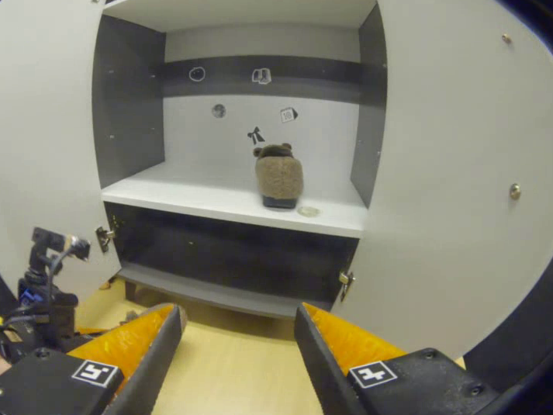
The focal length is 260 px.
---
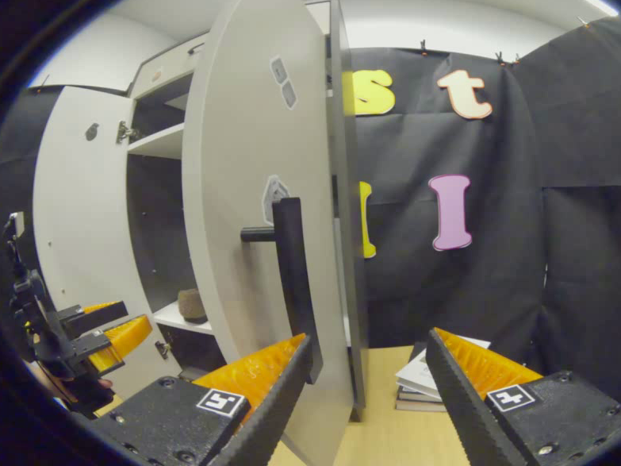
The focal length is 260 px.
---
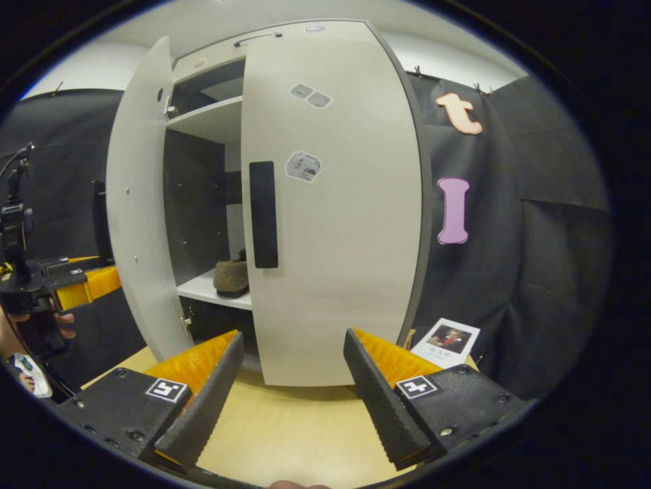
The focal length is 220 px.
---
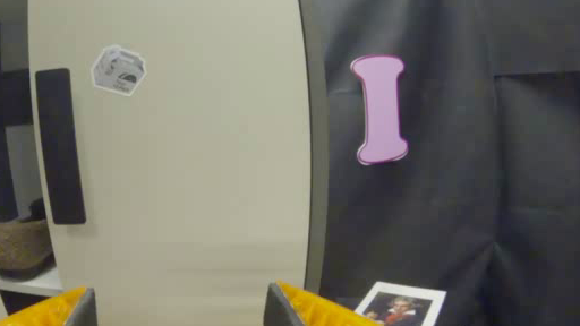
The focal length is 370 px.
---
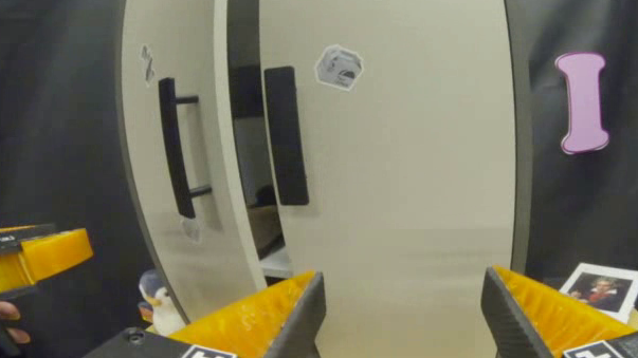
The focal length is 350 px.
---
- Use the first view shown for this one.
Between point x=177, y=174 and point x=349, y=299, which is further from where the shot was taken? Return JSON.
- {"estimate": "point x=177, y=174"}
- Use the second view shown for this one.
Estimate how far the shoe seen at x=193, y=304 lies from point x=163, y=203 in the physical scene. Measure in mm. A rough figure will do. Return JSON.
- {"estimate_mm": 335}
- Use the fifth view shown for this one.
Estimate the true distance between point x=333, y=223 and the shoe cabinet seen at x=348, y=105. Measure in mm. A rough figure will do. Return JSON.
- {"estimate_mm": 142}
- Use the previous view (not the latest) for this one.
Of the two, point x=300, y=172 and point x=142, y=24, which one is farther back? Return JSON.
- {"estimate": "point x=300, y=172"}
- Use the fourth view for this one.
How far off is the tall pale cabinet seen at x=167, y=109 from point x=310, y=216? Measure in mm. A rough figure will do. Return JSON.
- {"estimate_mm": 172}
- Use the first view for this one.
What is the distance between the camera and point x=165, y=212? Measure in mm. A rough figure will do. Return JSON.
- {"estimate_mm": 608}
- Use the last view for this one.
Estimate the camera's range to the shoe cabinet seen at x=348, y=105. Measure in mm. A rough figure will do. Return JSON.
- {"estimate_mm": 316}
